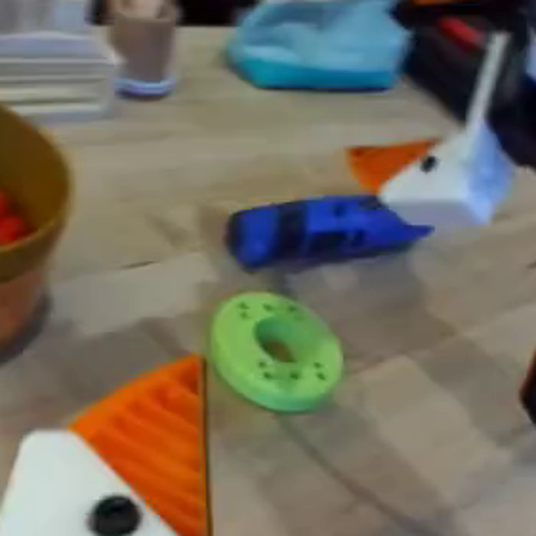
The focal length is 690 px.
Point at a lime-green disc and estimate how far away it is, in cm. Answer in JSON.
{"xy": [275, 348], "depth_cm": 46.6}
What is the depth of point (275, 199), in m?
0.59
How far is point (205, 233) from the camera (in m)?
0.53
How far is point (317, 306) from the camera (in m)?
0.51
